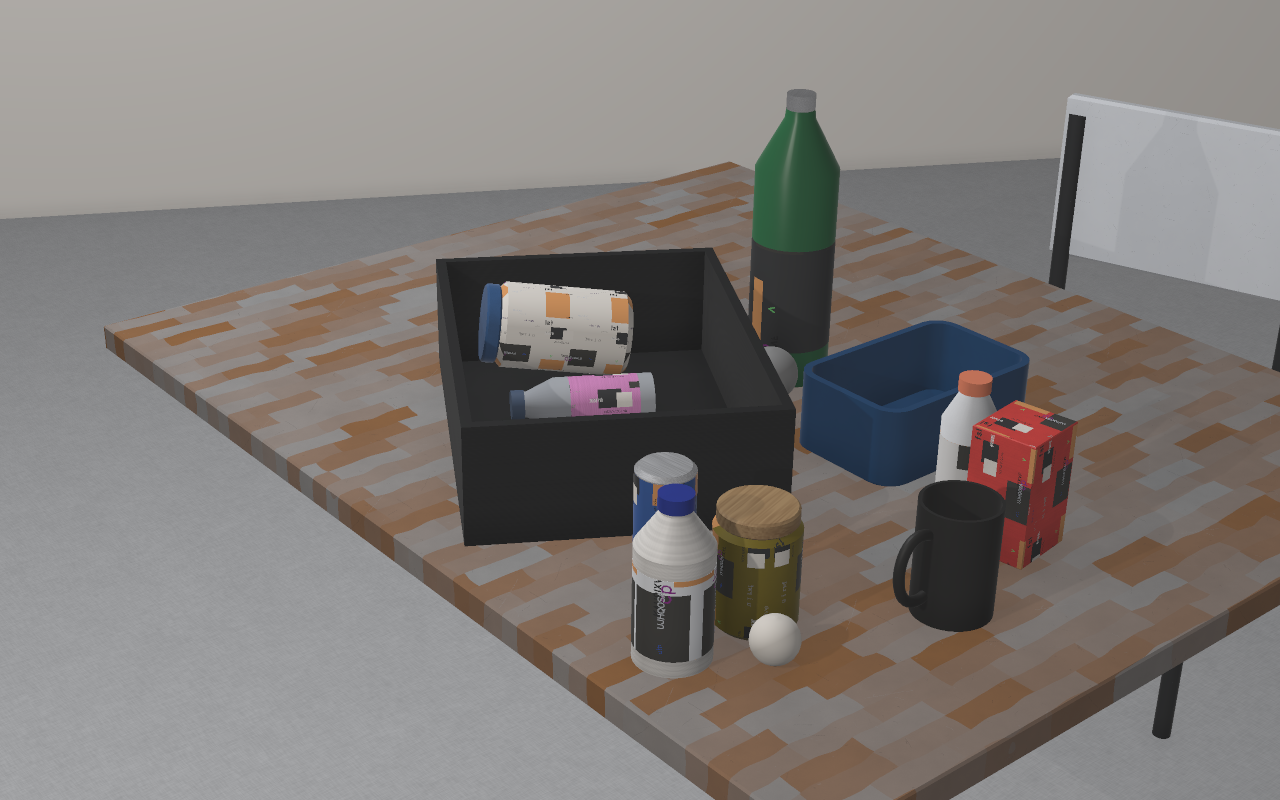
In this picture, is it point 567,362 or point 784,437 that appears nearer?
point 784,437

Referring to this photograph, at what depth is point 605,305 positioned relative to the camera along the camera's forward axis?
6.069 ft

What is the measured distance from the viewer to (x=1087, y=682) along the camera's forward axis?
148.6 centimetres

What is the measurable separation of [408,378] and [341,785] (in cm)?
94.3

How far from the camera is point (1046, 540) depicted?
1662 millimetres

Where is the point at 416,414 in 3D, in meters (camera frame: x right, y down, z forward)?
(-0.230, 0.015, 1.900)

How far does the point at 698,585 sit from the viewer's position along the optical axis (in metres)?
1.450

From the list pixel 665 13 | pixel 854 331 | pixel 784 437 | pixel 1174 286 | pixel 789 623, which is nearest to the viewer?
pixel 789 623

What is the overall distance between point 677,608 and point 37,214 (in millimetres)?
3731

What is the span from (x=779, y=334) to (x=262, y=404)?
0.545 m

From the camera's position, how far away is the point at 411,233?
470.6 cm

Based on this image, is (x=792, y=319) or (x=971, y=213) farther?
(x=971, y=213)

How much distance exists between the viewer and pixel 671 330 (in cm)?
203.3

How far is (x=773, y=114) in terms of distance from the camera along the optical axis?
200.23 inches

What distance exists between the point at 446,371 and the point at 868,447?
0.426 meters

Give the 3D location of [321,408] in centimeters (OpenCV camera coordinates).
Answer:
(-33.0, 0.9, 190.9)

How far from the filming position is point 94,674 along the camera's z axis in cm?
293.4
